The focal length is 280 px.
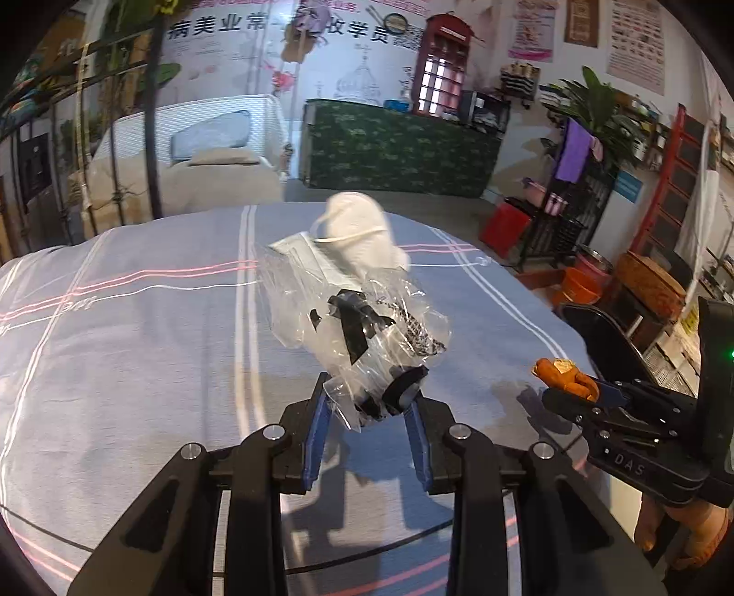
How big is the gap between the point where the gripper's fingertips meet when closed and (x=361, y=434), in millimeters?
69

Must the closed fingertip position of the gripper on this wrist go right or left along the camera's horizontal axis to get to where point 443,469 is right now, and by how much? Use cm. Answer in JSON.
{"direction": "right", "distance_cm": 2.0}

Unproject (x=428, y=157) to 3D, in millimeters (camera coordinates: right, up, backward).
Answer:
(519, 1336, -2183)

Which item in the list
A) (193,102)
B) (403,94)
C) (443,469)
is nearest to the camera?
(443,469)

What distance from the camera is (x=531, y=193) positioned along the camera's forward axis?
4.715 feet

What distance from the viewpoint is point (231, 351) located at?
0.718 ft

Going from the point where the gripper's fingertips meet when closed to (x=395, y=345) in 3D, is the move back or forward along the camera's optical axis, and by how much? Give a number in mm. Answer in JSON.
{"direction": "back", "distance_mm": 32}

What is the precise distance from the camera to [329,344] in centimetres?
10.2

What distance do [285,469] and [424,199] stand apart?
2451 millimetres

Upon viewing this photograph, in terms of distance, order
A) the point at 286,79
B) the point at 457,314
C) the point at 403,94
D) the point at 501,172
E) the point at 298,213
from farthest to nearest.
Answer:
the point at 501,172 > the point at 403,94 > the point at 286,79 > the point at 298,213 > the point at 457,314

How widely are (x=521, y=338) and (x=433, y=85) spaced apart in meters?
2.856

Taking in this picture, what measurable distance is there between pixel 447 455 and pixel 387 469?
109 mm

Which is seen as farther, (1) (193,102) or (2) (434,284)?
(1) (193,102)

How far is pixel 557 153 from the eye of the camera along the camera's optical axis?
1.037 meters

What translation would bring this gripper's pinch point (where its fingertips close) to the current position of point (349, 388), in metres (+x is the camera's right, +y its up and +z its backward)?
(-0.007, 0.006, 0.030)

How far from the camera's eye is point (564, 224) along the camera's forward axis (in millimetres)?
1590

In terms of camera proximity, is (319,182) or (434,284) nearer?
(434,284)

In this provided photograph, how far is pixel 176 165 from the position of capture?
1033mm

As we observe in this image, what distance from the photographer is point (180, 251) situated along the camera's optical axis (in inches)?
12.78

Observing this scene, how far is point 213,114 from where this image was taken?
1168 millimetres

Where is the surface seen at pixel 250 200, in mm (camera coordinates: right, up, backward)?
(-512, 470, -1075)

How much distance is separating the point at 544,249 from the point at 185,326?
194.3cm

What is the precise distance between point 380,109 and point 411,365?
2313 millimetres

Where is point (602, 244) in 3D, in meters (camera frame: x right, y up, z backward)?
(1.919, 0.535, -1.684)

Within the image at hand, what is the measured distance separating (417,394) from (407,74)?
9.626 ft

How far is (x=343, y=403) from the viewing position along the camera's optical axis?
102mm

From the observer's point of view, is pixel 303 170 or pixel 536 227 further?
pixel 303 170
